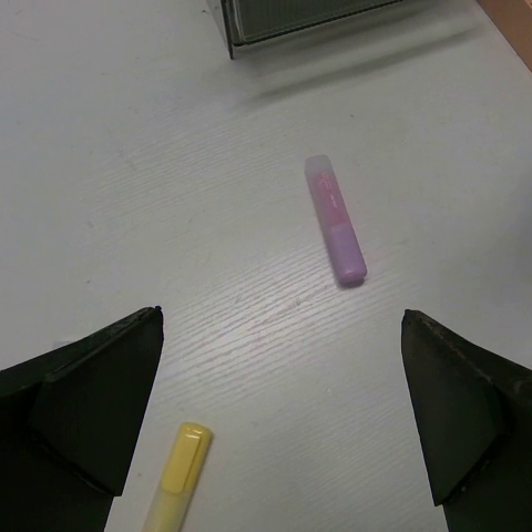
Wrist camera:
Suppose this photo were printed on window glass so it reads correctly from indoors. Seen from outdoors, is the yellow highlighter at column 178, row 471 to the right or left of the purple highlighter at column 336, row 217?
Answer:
Right.
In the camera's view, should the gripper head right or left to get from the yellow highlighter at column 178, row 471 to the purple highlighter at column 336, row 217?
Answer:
Right.
